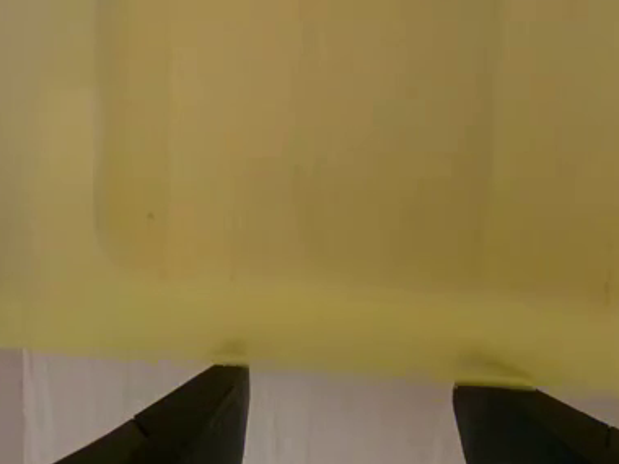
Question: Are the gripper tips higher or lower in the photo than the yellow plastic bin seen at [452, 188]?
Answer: lower

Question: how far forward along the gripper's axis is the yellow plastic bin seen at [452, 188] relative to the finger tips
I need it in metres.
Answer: 0.053

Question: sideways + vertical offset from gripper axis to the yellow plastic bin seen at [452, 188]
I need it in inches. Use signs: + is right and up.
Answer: [1.2, 1.3]

